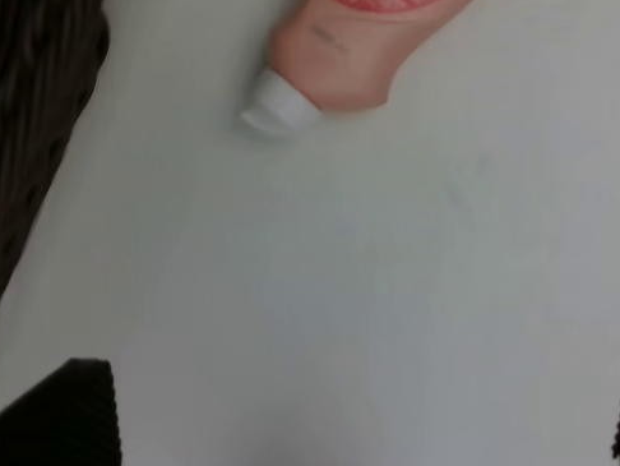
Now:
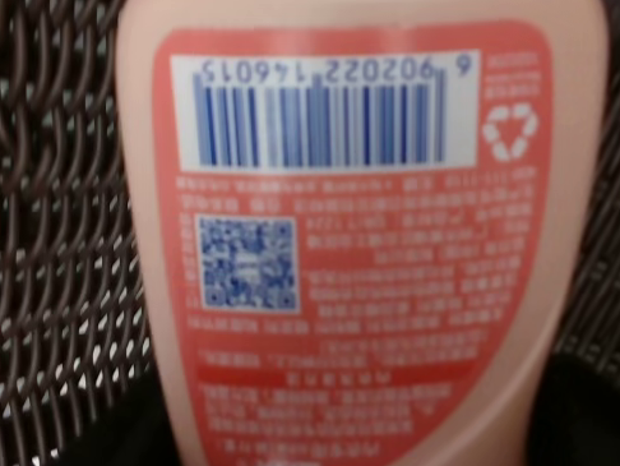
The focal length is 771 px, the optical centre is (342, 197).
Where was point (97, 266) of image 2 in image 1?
out of view
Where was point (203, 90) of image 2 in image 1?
out of view
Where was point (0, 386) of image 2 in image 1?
out of view
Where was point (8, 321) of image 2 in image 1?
out of view
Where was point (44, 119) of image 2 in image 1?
out of view
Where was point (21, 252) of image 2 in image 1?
out of view
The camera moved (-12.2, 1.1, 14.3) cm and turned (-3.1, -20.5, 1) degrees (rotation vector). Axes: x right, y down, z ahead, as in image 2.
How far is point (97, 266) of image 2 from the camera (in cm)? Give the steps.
In image 1: out of view, so can't triangulate
Estimated depth ≈ 20.6 cm
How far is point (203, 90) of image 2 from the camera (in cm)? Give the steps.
In image 1: out of view, so can't triangulate
Estimated depth ≈ 7.6 cm
